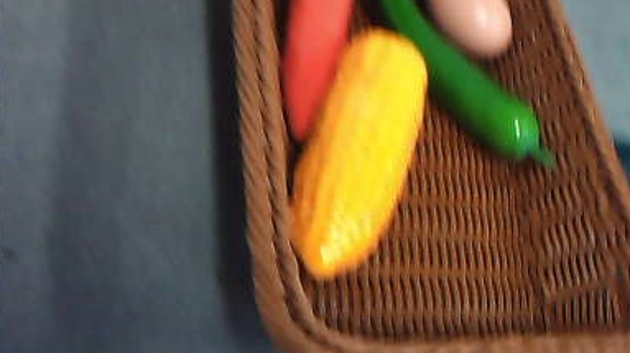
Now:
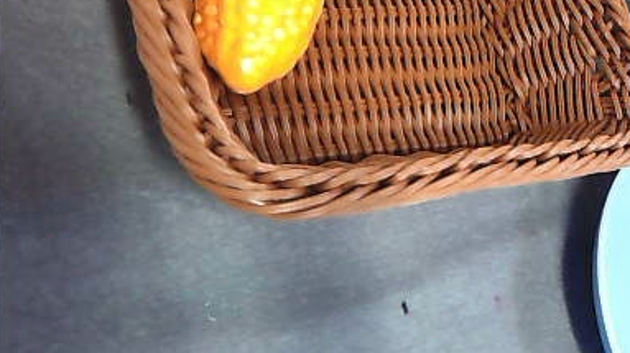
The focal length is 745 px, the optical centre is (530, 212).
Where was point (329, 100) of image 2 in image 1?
[384, 289]
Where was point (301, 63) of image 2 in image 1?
[366, 257]
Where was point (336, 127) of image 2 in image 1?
[387, 311]
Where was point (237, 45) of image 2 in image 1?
[322, 239]
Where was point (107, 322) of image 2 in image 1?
out of view
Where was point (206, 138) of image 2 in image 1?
[289, 308]
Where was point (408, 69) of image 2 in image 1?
[453, 268]
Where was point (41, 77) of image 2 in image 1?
[153, 251]
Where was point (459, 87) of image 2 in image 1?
[495, 286]
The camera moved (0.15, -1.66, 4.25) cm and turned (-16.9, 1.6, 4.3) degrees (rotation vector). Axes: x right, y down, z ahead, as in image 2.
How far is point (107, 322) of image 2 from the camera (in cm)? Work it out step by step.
Match in image 1: out of view, so can't triangulate
Depth by eye: about 24.7 cm
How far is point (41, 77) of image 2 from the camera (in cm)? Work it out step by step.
Match in image 1: (153, 251)
Lens distortion: small
Without the rotation = (153, 251) rotated by (16.9, -1.6, -4.3) degrees = (113, 57)
Parallax in x = 113 - 41 = 72 px
Pixels from centre = 113 - 530 = -417 px
Depth = (focal length * move right - pixels from centre * move ahead) / parallax = (745 * 0.15 - (-417) * 4.25) / 72 = (111.75 - (-1772.25)) / 72 = 1884 / 72 = 26.2 cm
